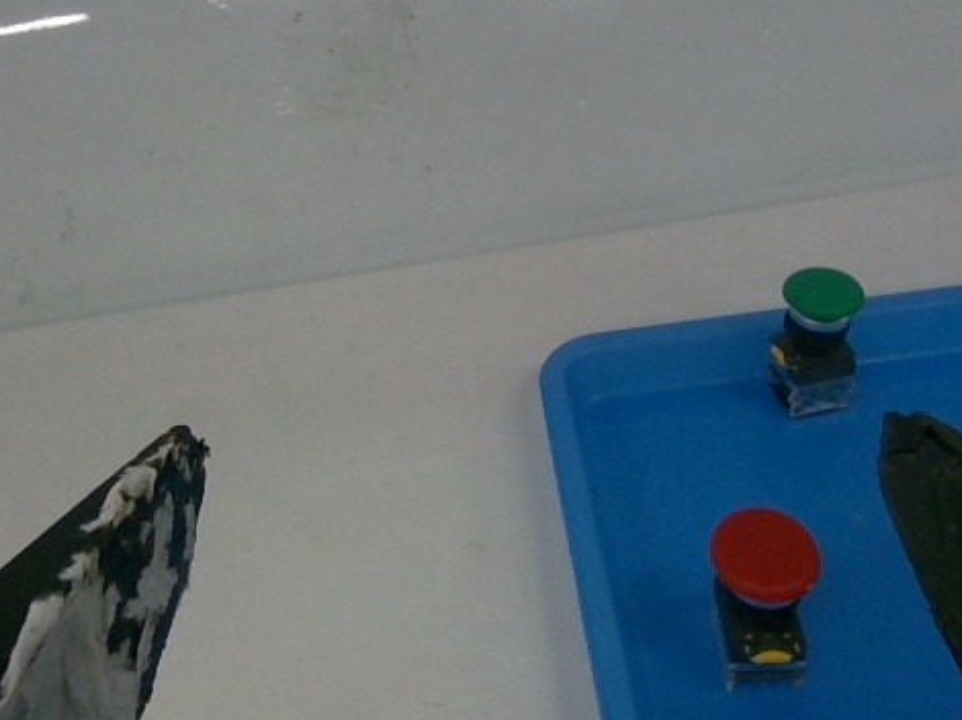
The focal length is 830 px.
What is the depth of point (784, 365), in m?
0.419
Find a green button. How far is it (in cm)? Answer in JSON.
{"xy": [821, 295], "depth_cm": 40.0}
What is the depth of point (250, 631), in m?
0.376
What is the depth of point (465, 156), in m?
0.603
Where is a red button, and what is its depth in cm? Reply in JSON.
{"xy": [764, 551], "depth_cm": 29.2}
